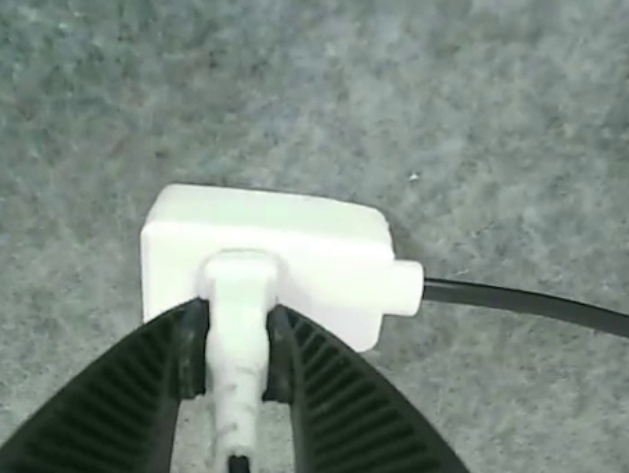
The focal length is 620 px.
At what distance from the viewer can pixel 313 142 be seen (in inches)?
5.03

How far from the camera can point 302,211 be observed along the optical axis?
0.425 ft

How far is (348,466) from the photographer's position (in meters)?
0.09

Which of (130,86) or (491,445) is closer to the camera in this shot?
(130,86)

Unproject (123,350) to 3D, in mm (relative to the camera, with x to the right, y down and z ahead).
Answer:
(-33, 20, 107)

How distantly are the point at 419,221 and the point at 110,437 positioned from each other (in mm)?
77

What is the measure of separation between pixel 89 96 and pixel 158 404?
0.06 m

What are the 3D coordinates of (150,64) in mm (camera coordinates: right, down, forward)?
(-32, -33, 119)

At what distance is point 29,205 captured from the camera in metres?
0.14

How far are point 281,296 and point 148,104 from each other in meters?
0.05

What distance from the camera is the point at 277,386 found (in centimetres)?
11.7

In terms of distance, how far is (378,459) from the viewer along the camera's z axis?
9.0cm

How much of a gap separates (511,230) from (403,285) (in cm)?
2.9

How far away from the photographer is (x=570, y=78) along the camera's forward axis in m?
0.12

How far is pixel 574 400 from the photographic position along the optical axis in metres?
0.17

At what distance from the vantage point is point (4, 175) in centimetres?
13.1

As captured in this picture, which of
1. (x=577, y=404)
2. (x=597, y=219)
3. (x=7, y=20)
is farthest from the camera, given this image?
(x=577, y=404)

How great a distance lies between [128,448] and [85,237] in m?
0.06

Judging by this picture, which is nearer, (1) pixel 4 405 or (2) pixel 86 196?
(2) pixel 86 196

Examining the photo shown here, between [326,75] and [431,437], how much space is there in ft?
0.22

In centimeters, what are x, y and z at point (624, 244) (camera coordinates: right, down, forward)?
(6.7, 0.2, 14.0)

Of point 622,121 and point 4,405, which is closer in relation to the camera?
point 622,121

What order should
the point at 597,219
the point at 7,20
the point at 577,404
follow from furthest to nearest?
the point at 577,404
the point at 597,219
the point at 7,20
